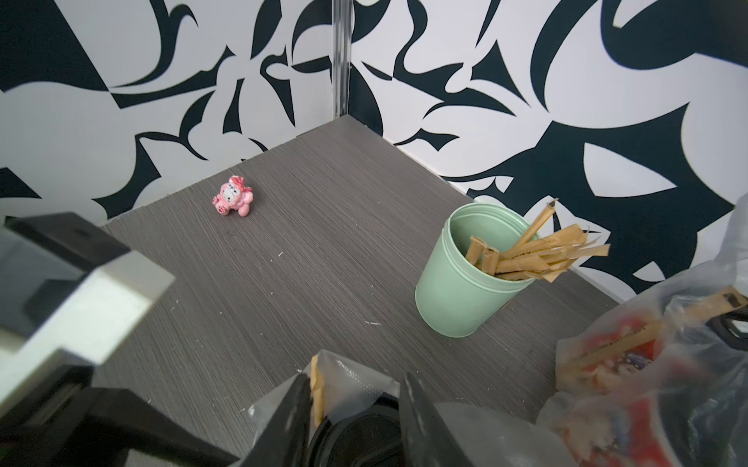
The gripper must shift which way to line up with the brown paper-wrapped stick seen at 528,261, left or right? -> Right, that's it.
How big is the sideways gap from the hand to the mint-green cup seen at 461,295, and which way (centimeters)? -> Roughly 11 centimetres right.
Question for the scene: gripper goes 40 centimetres ahead in its facing direction — is the mint-green cup seen at 461,295 still beyond it? Return a boolean. -> false
how far forward along the gripper's pointing direction is the brown paper-wrapped stick seen at 528,261 relative to the finger tips
(in centimeters) -> Estimated 12 centimetres.
